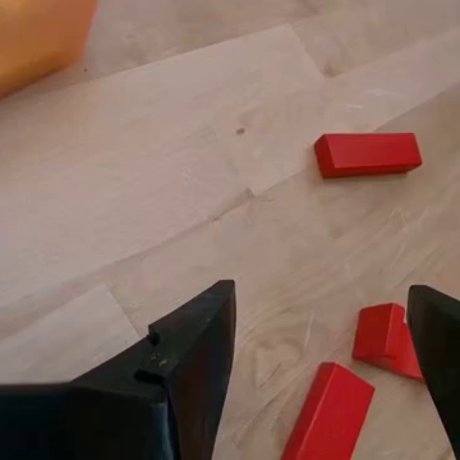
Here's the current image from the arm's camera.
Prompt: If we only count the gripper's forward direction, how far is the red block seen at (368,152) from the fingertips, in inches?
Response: About 6.8 inches.

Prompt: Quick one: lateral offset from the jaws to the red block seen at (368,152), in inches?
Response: 1.7 inches to the right.

